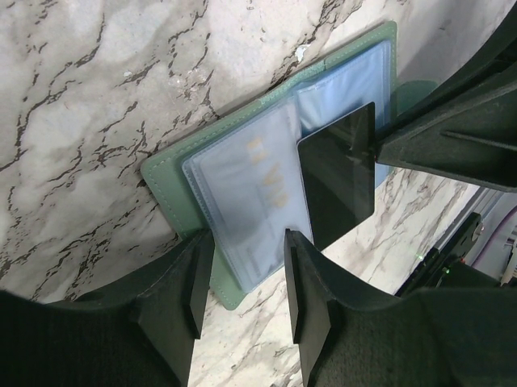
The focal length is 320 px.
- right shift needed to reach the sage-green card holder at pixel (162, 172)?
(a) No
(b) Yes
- a
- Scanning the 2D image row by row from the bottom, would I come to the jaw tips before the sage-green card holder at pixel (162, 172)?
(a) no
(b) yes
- b
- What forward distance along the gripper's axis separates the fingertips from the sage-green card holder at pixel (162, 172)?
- 8 millimetres
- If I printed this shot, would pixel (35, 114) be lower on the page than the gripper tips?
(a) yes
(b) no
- b
